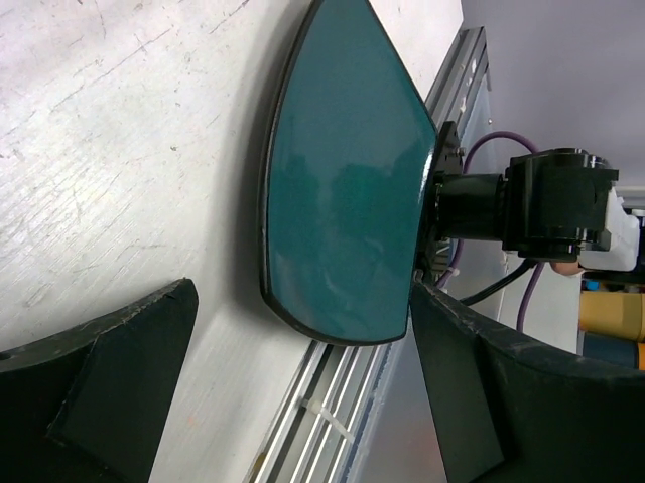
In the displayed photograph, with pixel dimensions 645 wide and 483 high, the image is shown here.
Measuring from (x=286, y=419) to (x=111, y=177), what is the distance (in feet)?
0.553

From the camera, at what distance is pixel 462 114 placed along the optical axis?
0.479 metres

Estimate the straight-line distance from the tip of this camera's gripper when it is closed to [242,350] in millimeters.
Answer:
53

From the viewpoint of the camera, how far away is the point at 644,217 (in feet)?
1.490

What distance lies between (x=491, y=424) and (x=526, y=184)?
0.912 feet

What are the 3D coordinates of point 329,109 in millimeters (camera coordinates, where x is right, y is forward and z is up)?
(7, 199, 69)

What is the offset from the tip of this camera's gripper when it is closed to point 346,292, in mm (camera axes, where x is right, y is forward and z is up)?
(23, 78, -10)

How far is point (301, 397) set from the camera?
0.240 meters

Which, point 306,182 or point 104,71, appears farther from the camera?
point 306,182

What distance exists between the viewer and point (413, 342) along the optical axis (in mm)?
387

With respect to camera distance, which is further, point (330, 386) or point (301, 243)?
point (330, 386)

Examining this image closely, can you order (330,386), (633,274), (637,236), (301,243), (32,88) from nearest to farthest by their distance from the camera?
(32,88)
(301,243)
(330,386)
(637,236)
(633,274)

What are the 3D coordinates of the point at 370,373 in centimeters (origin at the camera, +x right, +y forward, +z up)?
(4.3, 30.7, -10.0)

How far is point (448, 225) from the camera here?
14.39 inches

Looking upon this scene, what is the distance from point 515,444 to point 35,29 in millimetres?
149

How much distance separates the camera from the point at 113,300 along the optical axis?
0.128 meters

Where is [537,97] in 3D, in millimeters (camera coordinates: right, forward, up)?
(319, 561, 212)

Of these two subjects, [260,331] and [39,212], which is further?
[260,331]

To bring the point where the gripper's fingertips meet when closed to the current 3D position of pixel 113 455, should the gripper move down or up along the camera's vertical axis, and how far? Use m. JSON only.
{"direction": "down", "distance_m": 0.033}

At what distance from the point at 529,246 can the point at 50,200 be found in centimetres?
32.2

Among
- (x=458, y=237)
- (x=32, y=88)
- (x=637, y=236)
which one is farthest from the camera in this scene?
(x=637, y=236)

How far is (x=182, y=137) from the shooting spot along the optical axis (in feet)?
0.480

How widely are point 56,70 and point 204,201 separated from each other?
0.210ft

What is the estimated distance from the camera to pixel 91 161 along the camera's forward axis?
119mm

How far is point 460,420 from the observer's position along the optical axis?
0.324ft

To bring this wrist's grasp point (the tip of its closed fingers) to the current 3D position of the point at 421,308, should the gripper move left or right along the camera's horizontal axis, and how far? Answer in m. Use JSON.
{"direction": "right", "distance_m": 0.042}
